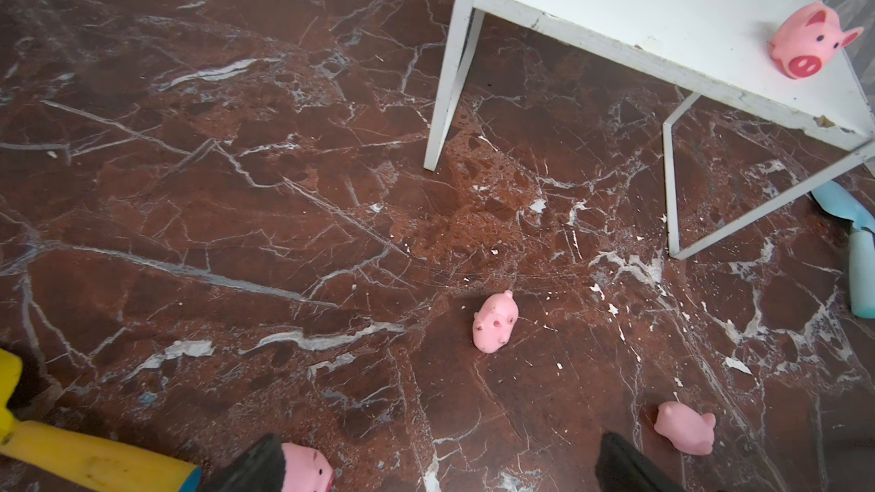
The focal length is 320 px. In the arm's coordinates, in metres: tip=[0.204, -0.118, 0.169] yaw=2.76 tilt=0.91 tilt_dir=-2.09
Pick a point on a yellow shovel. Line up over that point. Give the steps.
Yellow shovel: pixel (140, 477)
Spot straight below the gripper: (398, 440)
Gap right in the picture ≈ -0.153 m
Gap up in the picture ≈ -0.015 m
Picture right, in the arm's axes = (cos(yaw), sin(yaw)) = (cos(2.76), sin(2.76)) = (-0.928, 0.372)
Picture up, in the arm's axes = (-sin(yaw), cos(yaw)) = (-0.372, -0.928)
Move = gap right × picture right + gap up × picture up = -0.153 × (-0.928, 0.372) + (-0.015) × (-0.372, -0.928) = (0.148, -0.043) m
New position = tip + move = (0.204, -0.118) + (0.148, -0.043) = (0.352, -0.161) m
Length of the move = √(0.148² + (-0.043)²) = 0.154 m
Lined up already (within 0.02 m)? 0.154 ≥ 0.02, so no
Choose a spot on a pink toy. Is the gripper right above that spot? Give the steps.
Pink toy: pixel (495, 321)
Spot straight below the gripper: (398, 440)
Gap right in the picture ≈ 0.073 m
Gap up in the picture ≈ 0.080 m
Picture right, in the arm's axes = (cos(yaw), sin(yaw)) = (cos(2.76), sin(2.76)) = (-0.928, 0.372)
Picture up, in the arm's axes = (-sin(yaw), cos(yaw)) = (-0.372, -0.928)
Move = gap right × picture right + gap up × picture up = 0.073 × (-0.928, 0.372) + 0.080 × (-0.372, -0.928) = (-0.098, -0.047) m
New position = tip + move = (0.204, -0.118) + (-0.098, -0.047) = (0.106, -0.165) m
Length of the move = √((-0.098)² + (-0.047)²) = 0.109 m
Lined up (within 0.02 m)? 0.109 ≥ 0.02, so no
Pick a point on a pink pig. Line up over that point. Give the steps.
Pink pig: pixel (686, 427)
Spot straight below the gripper: (398, 440)
Gap right in the picture ≈ 0.228 m
Gap up in the picture ≈ 0.005 m
Picture right, in the arm's axes = (cos(yaw), sin(yaw)) = (cos(2.76), sin(2.76)) = (-0.928, 0.372)
Picture up, in the arm's axes = (-sin(yaw), cos(yaw)) = (-0.372, -0.928)
Move = gap right × picture right + gap up × picture up = 0.228 × (-0.928, 0.372) + 0.005 × (-0.372, -0.928) = (-0.213, 0.080) m
New position = tip + move = (0.204, -0.118) + (-0.213, 0.080) = (-0.009, -0.038) m
Length of the move = √((-0.213)² + 0.080²) = 0.228 m
Lined up already (within 0.02 m)? 0.228 ≥ 0.02, so no
